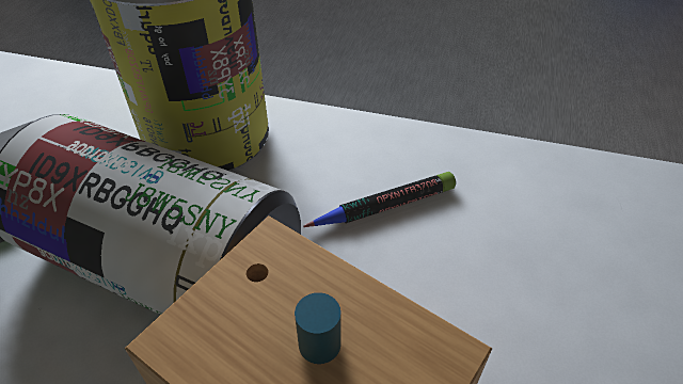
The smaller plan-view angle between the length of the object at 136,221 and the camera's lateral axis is 26°.
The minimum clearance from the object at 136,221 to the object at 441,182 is 2 cm.
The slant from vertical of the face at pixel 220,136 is 0°.
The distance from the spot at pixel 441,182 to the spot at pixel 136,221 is 16 cm.
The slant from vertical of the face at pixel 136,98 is 1°.
